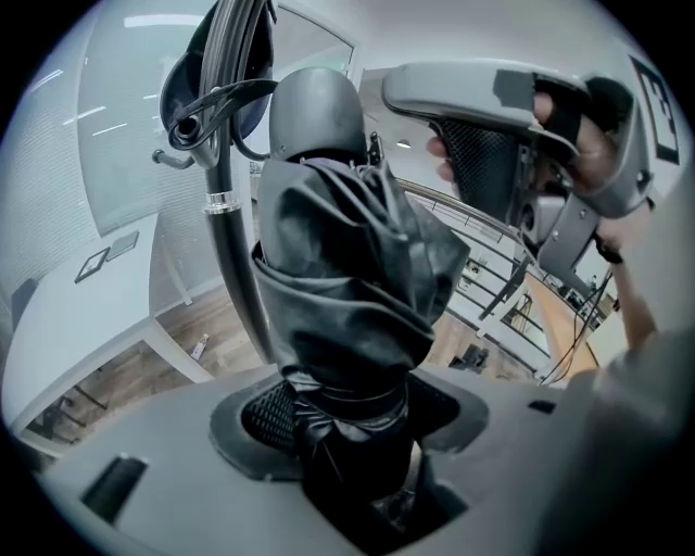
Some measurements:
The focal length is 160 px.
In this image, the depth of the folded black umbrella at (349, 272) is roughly 2.7 inches.
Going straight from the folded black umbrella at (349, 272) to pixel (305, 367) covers 2.1 inches.
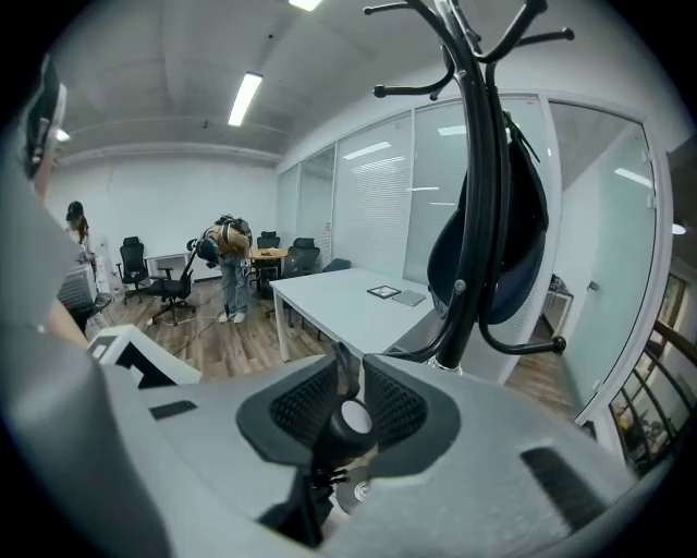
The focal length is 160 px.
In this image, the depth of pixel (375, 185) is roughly 62.1 inches.
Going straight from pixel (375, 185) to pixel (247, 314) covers 89.1 inches.
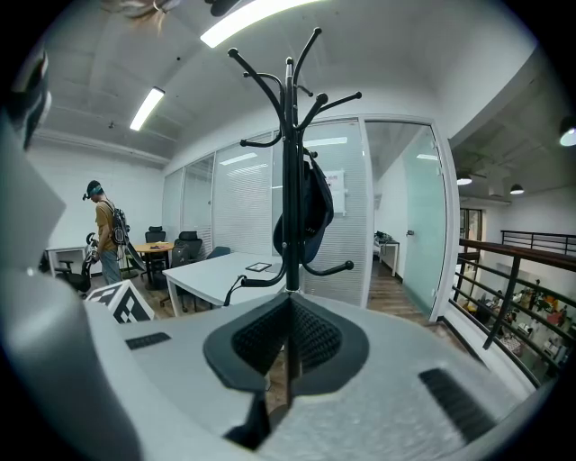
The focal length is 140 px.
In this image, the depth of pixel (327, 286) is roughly 57.0 inches.
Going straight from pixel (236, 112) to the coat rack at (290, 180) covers 103.2 inches.
